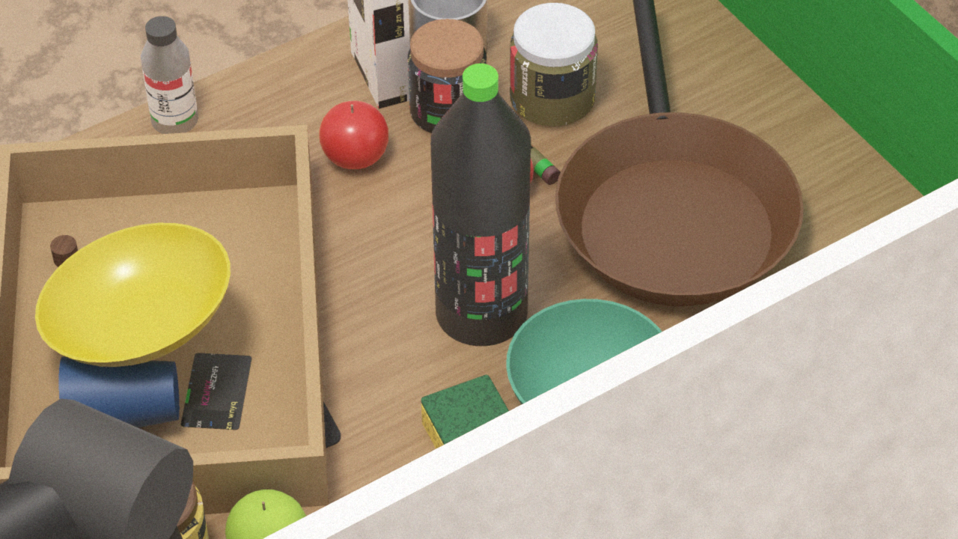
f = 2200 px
The pan seen at (x=676, y=198) has a depth from the camera of 219 centimetres.
Seen from the camera, the bottle seen at (x=480, y=213) lies at a depth of 193 centimetres.
The camera's distance to the bowl seen at (x=133, y=294) comes out to 204 centimetres.
The Euclidean distance from the spot at pixel (x=669, y=10) to the bottle seen at (x=480, y=213) measures 54 centimetres.
Looking through the camera, the spot at pixel (x=237, y=281) is about 212 centimetres away.
